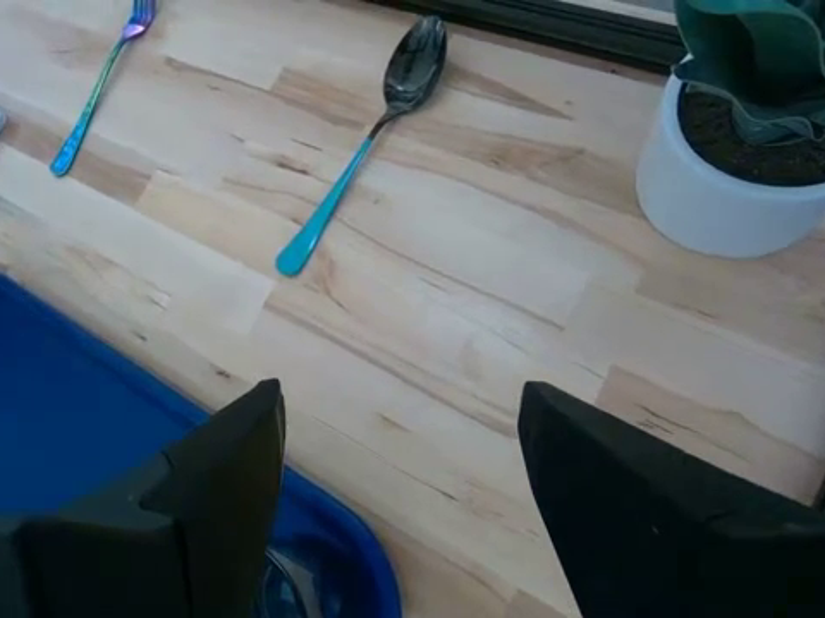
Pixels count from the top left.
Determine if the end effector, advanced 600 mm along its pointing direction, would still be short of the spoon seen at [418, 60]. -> no
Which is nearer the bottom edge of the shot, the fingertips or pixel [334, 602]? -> Pixel [334, 602] is closer to the bottom edge than the fingertips.
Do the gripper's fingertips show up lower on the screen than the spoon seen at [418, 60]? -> Yes.
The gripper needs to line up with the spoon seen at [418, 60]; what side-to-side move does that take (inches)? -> Looks like 1.2 in to the right.
